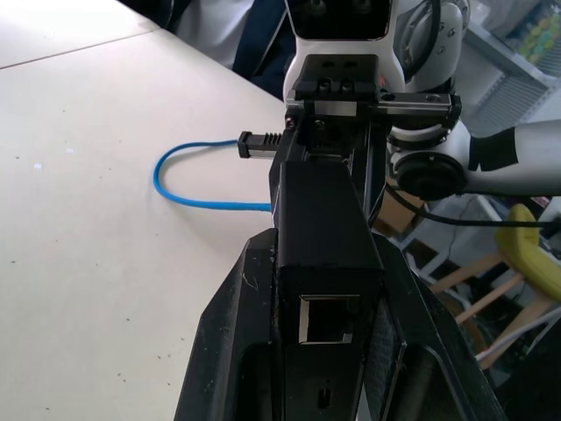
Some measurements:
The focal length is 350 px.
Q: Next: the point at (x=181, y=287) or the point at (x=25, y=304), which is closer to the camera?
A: The point at (x=25, y=304)
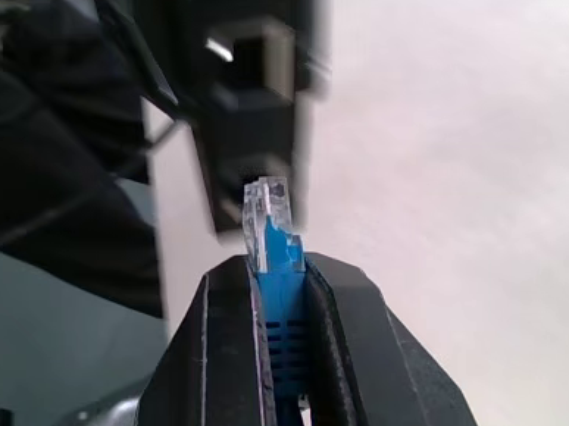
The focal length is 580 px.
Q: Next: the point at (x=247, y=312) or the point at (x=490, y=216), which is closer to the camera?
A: The point at (x=247, y=312)
